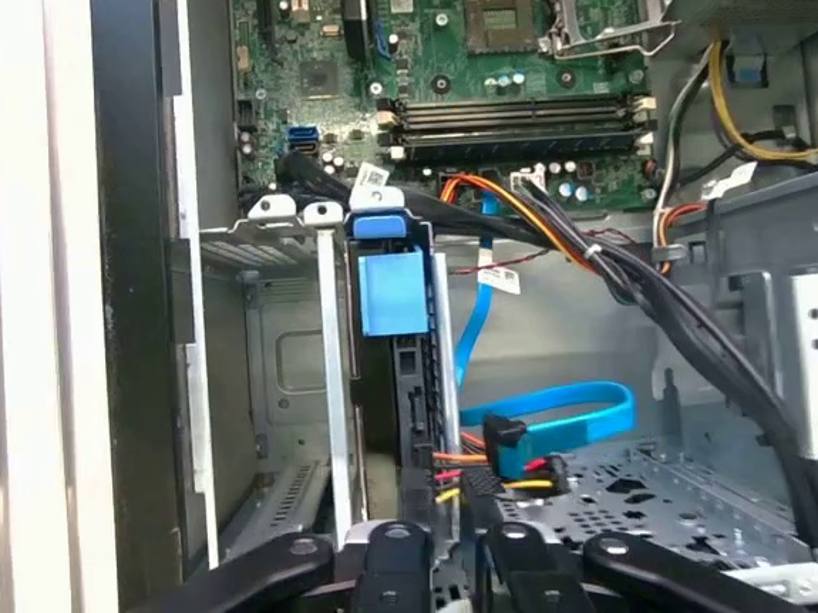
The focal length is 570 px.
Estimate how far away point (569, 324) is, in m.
0.346
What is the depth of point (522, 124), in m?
0.326
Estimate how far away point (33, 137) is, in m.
0.337
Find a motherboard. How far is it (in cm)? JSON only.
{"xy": [423, 57], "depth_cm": 33.2}
